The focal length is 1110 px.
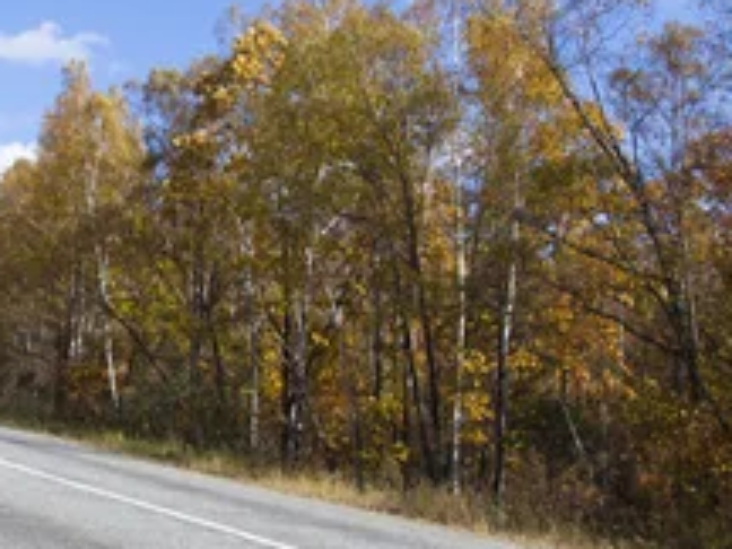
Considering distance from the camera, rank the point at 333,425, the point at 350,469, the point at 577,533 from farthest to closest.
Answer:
the point at 333,425, the point at 350,469, the point at 577,533

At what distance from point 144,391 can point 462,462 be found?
10.2 meters

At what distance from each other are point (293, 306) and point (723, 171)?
12531mm

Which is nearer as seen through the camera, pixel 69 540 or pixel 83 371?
pixel 69 540

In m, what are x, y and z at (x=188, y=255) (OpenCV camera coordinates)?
(-5.03, -0.53, 30.61)

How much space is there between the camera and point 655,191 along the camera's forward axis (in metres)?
20.0

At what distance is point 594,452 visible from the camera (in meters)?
34.8

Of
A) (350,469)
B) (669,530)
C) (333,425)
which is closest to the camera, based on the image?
(669,530)

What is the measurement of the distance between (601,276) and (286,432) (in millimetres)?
9571

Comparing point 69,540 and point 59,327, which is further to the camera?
point 59,327

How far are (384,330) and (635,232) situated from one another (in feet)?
40.6

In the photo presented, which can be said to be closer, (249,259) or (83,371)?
(249,259)

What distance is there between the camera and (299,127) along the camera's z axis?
939 inches

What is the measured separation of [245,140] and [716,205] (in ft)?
37.8

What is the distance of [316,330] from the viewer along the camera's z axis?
99.9 feet

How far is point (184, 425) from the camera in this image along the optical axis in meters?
31.5

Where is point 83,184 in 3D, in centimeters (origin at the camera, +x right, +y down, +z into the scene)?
(-856, -271, 3247)

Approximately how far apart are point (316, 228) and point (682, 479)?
32.0ft

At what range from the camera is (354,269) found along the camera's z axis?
2750 cm

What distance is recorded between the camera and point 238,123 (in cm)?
2686

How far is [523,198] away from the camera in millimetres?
22172

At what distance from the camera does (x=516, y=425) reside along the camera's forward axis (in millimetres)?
33315

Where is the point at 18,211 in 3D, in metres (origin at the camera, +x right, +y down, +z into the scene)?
(-11.87, -2.13, 36.45)
